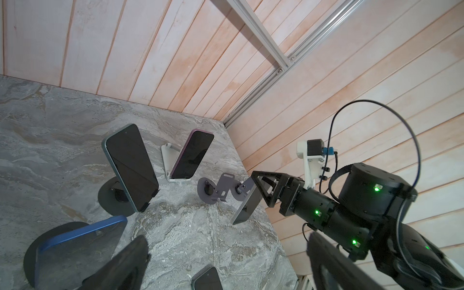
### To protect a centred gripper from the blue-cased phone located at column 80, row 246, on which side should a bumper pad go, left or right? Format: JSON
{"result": "left"}

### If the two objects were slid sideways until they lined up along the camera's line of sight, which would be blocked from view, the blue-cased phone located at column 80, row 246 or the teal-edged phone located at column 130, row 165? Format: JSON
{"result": "the teal-edged phone"}

